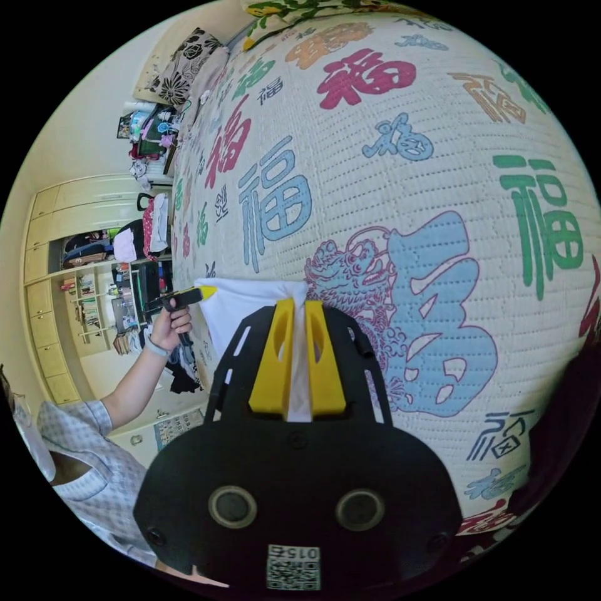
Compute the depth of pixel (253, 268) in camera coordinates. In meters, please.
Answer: The depth is 0.242 meters.
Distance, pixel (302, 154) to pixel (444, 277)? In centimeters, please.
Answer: Close to 18.4 centimeters.
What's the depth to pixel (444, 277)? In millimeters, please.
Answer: I'd estimate 96 millimeters.
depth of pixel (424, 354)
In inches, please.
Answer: Estimated at 4.4 inches.
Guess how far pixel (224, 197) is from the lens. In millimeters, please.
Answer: About 278 millimeters.
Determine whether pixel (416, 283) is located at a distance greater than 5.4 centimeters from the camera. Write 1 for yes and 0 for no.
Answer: 1
